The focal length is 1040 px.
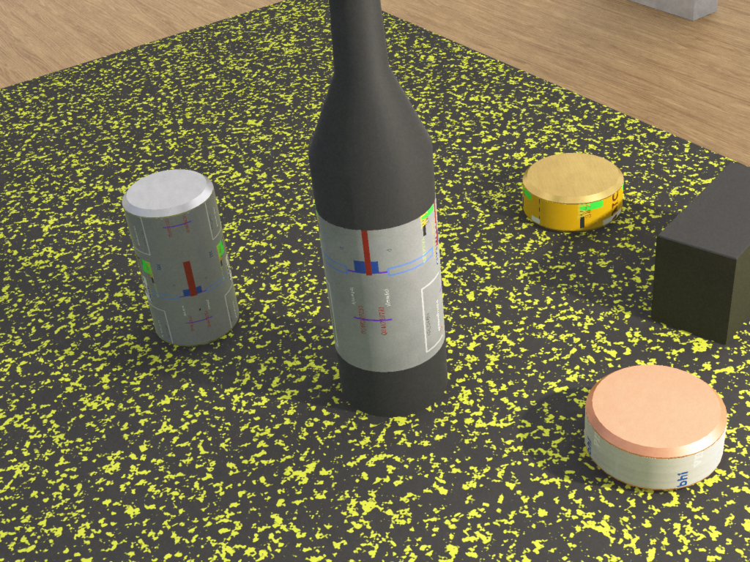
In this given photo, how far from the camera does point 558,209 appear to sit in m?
0.863

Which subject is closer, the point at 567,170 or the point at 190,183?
the point at 190,183

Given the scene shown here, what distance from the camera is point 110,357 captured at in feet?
2.598

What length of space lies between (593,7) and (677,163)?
2.399 m

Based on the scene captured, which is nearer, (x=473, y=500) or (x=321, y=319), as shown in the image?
(x=473, y=500)

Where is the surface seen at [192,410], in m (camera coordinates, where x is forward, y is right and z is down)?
(0.732, -0.129, 0.091)

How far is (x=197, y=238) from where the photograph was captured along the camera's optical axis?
0.743 meters

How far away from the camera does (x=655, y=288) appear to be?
75.2cm

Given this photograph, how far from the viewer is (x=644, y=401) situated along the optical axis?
647 millimetres

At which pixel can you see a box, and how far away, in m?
(707, 260), 0.712 m

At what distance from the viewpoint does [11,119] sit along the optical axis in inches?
46.26

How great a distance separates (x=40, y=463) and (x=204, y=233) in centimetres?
19.3

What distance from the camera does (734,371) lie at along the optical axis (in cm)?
71.5

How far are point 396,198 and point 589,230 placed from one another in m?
0.310

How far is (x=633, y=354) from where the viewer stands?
0.739 metres

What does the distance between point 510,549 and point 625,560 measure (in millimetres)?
65

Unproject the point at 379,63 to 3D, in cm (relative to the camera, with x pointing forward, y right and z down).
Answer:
(59.1, 0.3, -12.4)

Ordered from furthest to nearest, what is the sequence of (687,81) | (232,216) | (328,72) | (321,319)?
(687,81) > (328,72) > (232,216) > (321,319)
